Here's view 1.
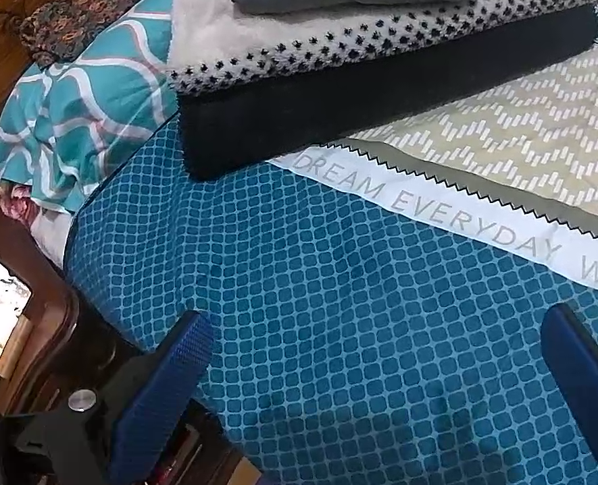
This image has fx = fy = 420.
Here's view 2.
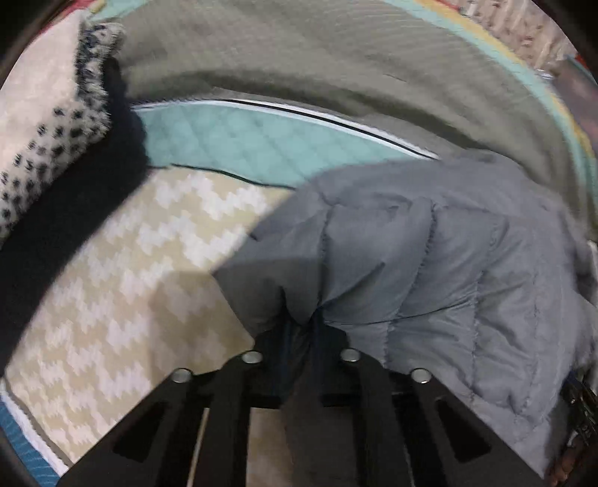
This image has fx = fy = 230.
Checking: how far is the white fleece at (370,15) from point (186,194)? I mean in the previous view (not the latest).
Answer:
The distance is about 0.244 m.
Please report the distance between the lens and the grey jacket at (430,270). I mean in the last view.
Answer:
Roughly 0.116 m.
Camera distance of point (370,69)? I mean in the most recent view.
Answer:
The depth is 0.180 m.
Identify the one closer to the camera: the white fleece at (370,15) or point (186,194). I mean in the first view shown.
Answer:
The white fleece at (370,15) is the nearer one.
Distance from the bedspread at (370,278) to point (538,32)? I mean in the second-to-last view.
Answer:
Straight line: 0.305 m.
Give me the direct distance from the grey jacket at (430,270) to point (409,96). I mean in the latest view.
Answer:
I'd say 0.203 m.
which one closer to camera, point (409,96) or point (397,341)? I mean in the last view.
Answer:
Looks like point (397,341).
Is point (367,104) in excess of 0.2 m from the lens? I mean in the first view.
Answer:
yes
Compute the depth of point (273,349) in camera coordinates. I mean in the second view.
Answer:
0.082 m.
